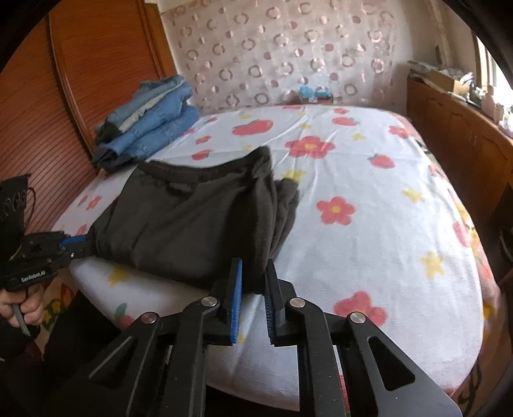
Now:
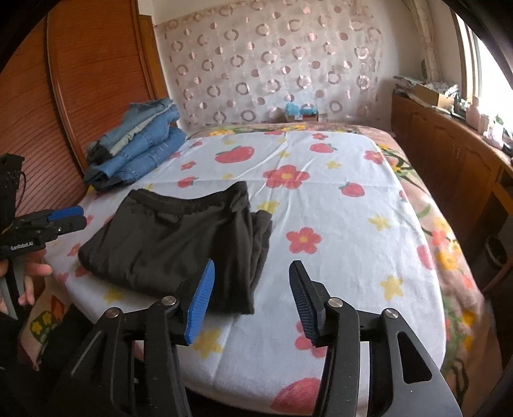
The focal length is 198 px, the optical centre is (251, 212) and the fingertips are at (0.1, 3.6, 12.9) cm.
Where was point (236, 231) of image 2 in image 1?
[256, 200]
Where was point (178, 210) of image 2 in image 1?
[192, 179]
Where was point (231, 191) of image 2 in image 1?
[253, 156]
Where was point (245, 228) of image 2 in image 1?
[268, 196]
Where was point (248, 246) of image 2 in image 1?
[270, 216]
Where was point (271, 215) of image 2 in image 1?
[297, 184]
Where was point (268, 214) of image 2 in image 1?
[294, 183]
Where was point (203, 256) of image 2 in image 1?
[218, 227]
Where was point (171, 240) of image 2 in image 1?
[183, 211]
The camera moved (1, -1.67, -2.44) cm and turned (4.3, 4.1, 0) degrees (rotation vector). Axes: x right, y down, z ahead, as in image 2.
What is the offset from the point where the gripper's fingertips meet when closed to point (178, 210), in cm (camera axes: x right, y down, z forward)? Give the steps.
In image 1: (192, 179)
Lens distortion: too large to triangulate
Depth ≈ 22.5 cm
Right of the camera ≈ -8.7 cm
Down from the camera ≈ -0.3 cm
From the fingertips = (right, down, depth) - fingertips = (-8.7, -0.3, 22.5) - (0.1, 3.6, 12.9) = (-8.8, -3.9, 9.6) cm
Between the fingers? no
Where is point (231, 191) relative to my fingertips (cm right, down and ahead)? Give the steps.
In image 1: (253, 156)
Lens distortion: too large to triangulate
Depth ≈ 21.5 cm
Right of the camera = (x - centre x) × depth / focal length = (231 - 251) × 21.5 / 198 = -2.2 cm
Down from the camera = (y - centre y) × depth / focal length = (191 - 212) × 21.5 / 198 = -2.3 cm
From the fingertips = (right, down, depth) - fingertips = (-2.2, -2.3, 21.5) - (0.1, 3.6, 12.9) = (-2.3, -5.9, 8.6) cm
Between the fingers? no
